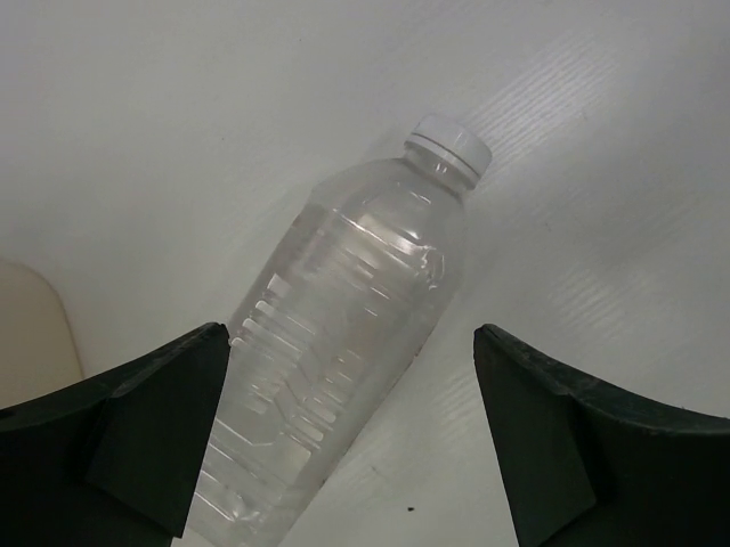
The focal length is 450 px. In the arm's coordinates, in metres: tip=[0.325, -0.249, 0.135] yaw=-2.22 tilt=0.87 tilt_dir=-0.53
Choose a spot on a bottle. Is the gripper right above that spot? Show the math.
Bottle: pixel (346, 302)
Where the gripper would land: (372, 311)
Error right in the image: about -0.012 m
Error up in the image: about 0.004 m
Image right, in the arm's axes = (cos(yaw), sin(yaw)) = (cos(-2.22), sin(-2.22)) = (-0.605, -0.797)
Image up, in the arm's axes = (-sin(yaw), cos(yaw)) = (0.797, -0.605)
Move = error right * image right + error up * image up = -0.012 * (-0.605, -0.797) + 0.004 * (0.797, -0.605) = (0.010, 0.007) m
New position = tip + move = (0.325, -0.249) + (0.010, 0.007) = (0.335, -0.242) m
Distance to move = sqrt(0.010^2 + 0.007^2) = 0.012 m
Lined up (within 0.02 m)? 0.012 < 0.02, so yes
